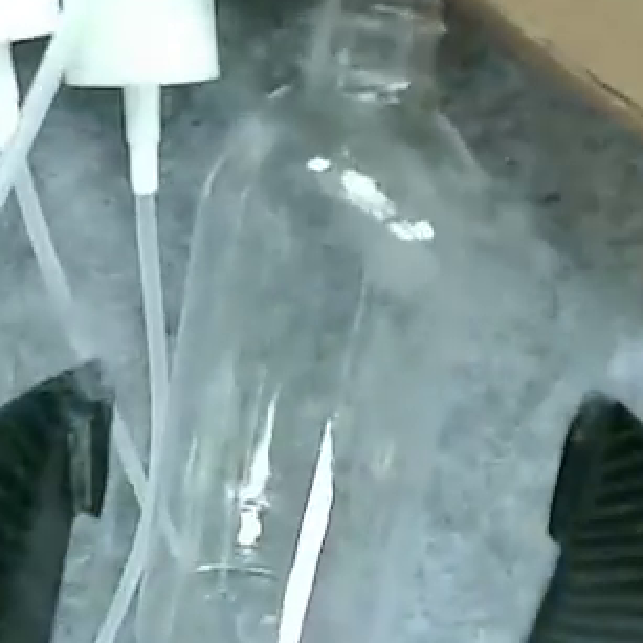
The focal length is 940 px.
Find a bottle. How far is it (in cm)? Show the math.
Position in the image: (350, 262)
Endpoints: (179, 335), (466, 383)
Size in the image = √((466 − 179)² + (383 − 335)²) = 291 px
Real size ≈ 5.2 cm
Depth = focal length × real size ÷ size in the image = 940 × 5.2 ÷ 291 = 16.8 cm
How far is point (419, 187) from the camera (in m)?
0.158
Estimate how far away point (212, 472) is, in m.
0.172
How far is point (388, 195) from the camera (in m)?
0.158
